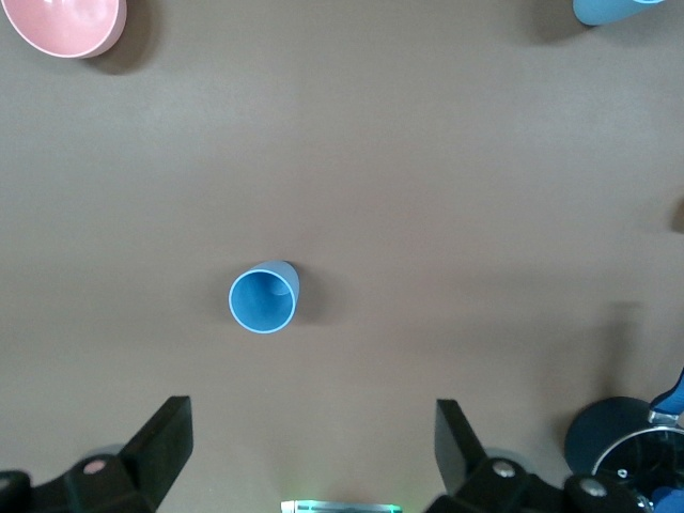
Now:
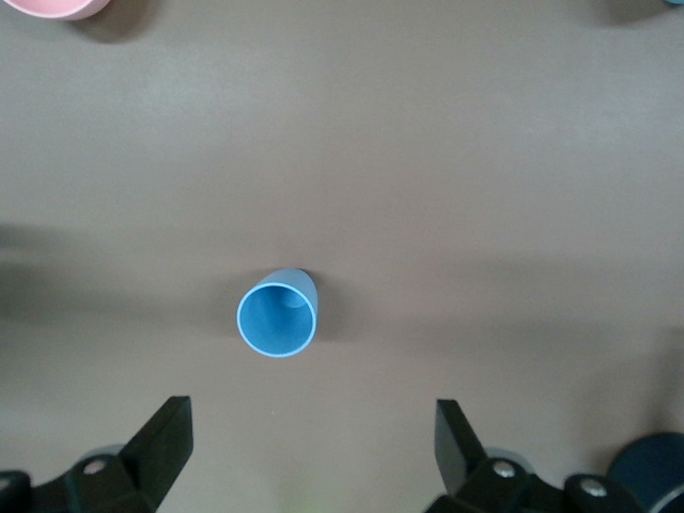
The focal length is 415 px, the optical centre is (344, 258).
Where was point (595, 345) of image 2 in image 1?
[548, 320]
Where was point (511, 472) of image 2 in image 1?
on the gripper
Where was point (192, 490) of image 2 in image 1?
[198, 463]
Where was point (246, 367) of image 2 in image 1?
[241, 349]
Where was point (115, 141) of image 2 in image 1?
[123, 156]
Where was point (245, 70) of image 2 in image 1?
[231, 92]
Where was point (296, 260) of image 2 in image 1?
[281, 253]
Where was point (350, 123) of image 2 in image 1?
[322, 134]
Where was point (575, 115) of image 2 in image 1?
[514, 120]
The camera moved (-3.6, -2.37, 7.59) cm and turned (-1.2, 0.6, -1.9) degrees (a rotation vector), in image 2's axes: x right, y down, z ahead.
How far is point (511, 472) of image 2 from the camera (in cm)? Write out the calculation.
Match in image 1: it moves with the camera, so can't triangulate
Estimated depth ≈ 10.2 cm
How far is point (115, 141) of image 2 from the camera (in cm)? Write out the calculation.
Match in image 1: (123, 156)
Lens distortion: small
With the camera's turn undone = (123, 156) rotated by (1.2, -0.6, 1.9) degrees = (120, 139)
Disparity in x = 120 - 115 = 5 px, too small to triangulate
Estimated depth ≈ 47.4 cm
